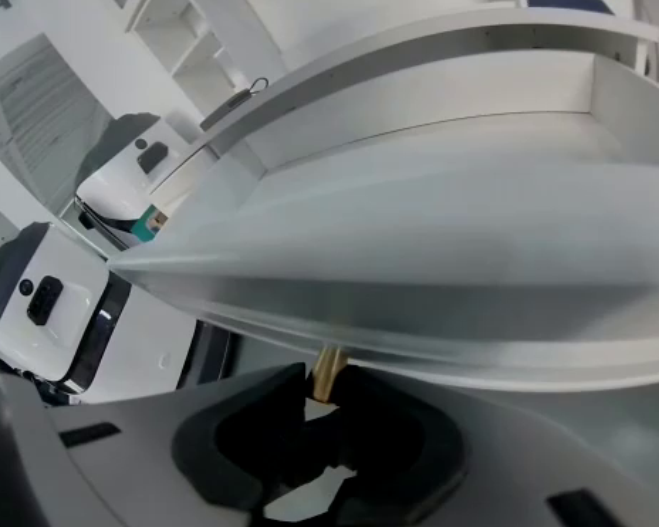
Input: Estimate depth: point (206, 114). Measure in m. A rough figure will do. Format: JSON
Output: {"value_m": 0.63}
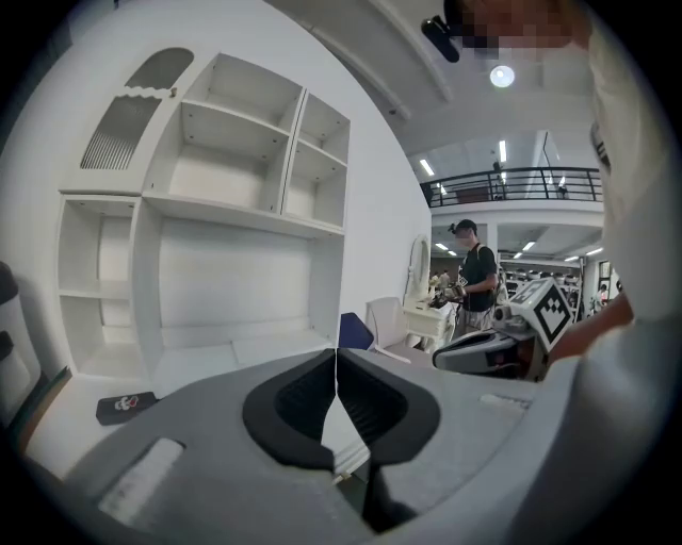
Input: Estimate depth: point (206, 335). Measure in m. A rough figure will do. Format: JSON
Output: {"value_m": 0.52}
